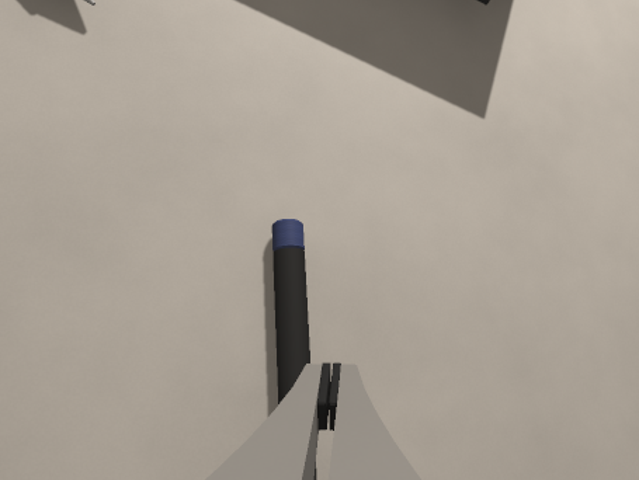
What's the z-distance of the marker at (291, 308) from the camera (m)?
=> 0.189 metres.
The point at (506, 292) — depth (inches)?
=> 8.8 inches.
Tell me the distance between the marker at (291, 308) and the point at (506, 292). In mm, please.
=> 98 millimetres.
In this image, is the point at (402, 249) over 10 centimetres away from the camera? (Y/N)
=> Y.
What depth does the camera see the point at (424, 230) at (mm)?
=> 225 millimetres.
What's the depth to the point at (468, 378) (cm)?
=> 20.8 centimetres.
